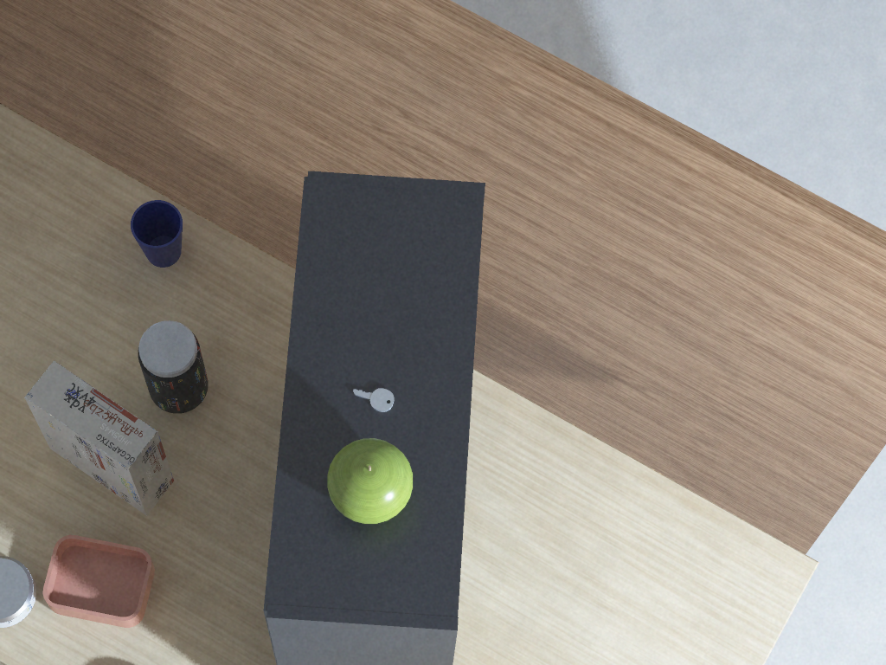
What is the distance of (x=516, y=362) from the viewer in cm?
345.3

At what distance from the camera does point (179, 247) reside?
281.4 centimetres

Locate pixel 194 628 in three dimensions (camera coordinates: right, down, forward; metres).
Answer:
(-0.309, 0.368, 2.684)

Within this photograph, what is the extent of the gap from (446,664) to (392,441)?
0.254 metres

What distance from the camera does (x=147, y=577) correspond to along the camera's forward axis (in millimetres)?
2665

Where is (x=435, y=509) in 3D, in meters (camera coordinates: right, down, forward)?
(-0.007, 0.171, 2.084)

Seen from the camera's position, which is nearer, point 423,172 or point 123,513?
point 123,513

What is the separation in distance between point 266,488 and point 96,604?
25.7 centimetres

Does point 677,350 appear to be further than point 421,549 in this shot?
Yes

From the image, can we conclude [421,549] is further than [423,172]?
No

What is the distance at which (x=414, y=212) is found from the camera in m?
2.191

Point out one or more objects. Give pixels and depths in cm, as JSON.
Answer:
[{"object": "jar", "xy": [173, 366], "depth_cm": 264.2}, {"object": "key", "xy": [377, 398], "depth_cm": 211.8}]

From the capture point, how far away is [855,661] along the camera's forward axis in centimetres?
355.2

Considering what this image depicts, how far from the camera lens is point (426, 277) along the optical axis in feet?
7.110

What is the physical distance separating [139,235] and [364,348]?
0.753m

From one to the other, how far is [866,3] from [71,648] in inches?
81.03

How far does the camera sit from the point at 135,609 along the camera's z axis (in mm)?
2688

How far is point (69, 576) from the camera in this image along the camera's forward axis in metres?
2.700
